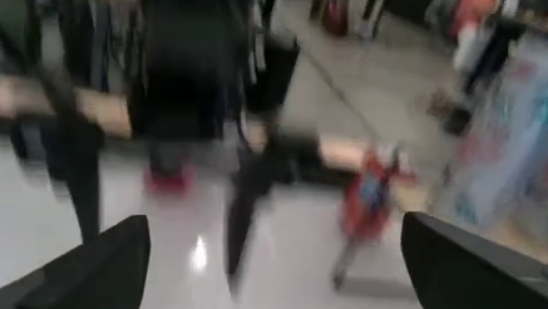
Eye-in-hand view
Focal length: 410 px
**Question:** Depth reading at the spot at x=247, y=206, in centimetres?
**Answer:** It's about 24.2 centimeters away.

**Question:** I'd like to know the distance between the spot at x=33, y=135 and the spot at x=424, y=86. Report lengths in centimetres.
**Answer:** About 497.9 centimeters apart.

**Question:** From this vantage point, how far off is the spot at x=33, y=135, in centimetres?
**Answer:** It's 20.4 centimeters away.

